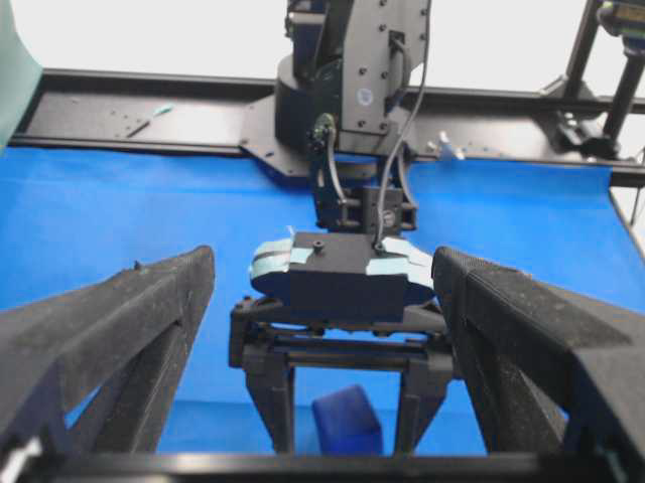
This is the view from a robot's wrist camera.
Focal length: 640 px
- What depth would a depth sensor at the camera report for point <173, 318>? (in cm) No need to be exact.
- I'd say 14 cm.
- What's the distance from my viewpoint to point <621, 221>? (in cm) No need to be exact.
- Its depth is about 68 cm.
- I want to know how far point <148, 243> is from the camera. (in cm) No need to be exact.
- Point <148, 243> sits about 63 cm away.
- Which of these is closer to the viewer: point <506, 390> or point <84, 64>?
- Point <506, 390>, by the look of it.
